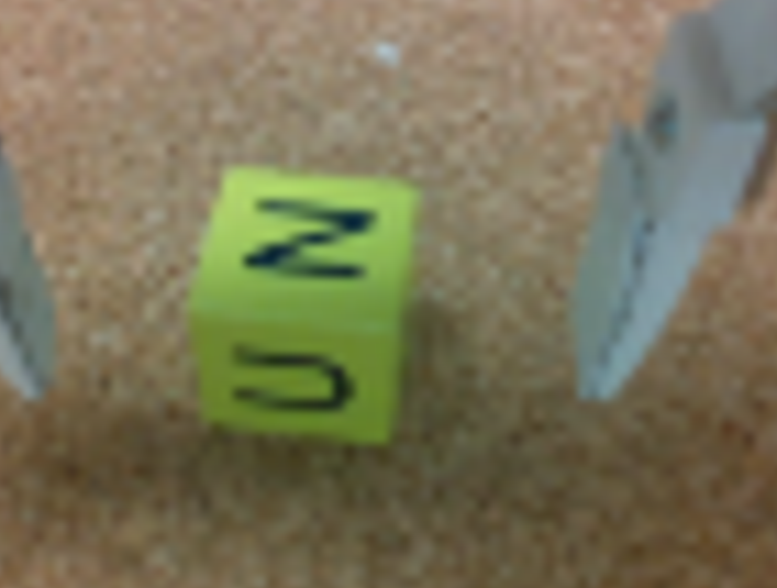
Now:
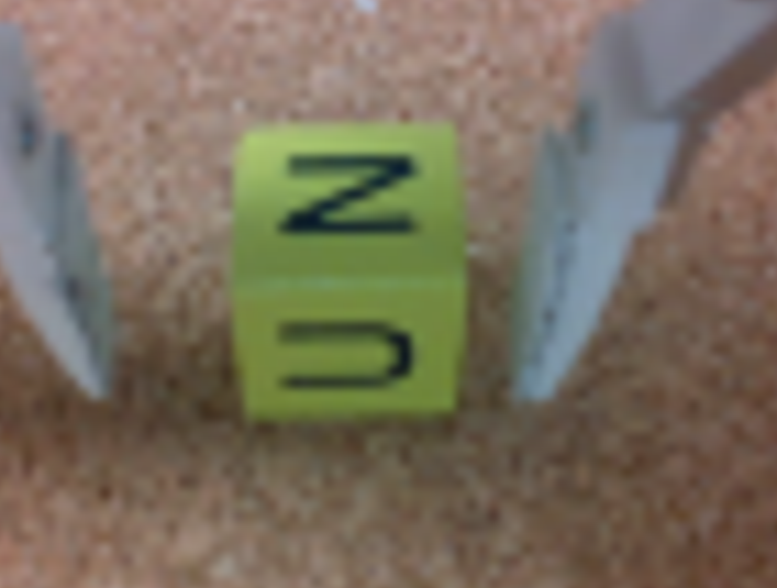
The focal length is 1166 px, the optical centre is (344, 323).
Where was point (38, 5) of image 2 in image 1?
[93, 29]
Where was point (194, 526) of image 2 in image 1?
[139, 516]
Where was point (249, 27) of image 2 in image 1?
[276, 68]
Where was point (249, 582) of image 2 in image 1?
[179, 571]
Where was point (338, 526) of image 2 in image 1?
[266, 532]
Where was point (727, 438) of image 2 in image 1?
[632, 497]
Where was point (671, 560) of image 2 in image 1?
out of view
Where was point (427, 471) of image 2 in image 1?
[355, 493]
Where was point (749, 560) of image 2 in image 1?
out of view
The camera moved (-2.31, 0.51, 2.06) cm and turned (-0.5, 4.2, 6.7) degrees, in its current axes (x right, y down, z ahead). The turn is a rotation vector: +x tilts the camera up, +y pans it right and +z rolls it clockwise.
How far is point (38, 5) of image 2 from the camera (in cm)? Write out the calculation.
Same point in image 1: (93, 29)
Lens distortion: small
With the camera's turn undone = (93, 29) rotated by (0.5, -4.2, -6.7) degrees = (-33, 49)
Shift in x = -33 - 38 = -71 px
Pixels from centre = -33 - 344 = -377 px
Depth = (focal length * move right - pixels from centre * move ahead) / shift = (1166 * (-2.31) - (-377) * 2.06) / (-71) = (-2693.46 - (-776.62)) / (-71) = -1916.84 / (-71) = 27.0 cm
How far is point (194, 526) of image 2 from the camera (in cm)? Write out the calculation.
Same point in image 1: (139, 516)
Lens distortion: small
With the camera's turn undone = (139, 516) rotated by (0.5, -4.2, -6.7) degrees = (74, 536)
Shift in x = 74 - 194 = -120 px
Pixels from centre = 74 - 344 = -270 px
Depth = (focal length * move right - pixels from centre * move ahead) / shift = (1166 * (-2.31) - (-270) * 2.06) / (-120) = (-2693.46 - (-556.2)) / (-120) = -2137.26 / (-120) = 17.8 cm
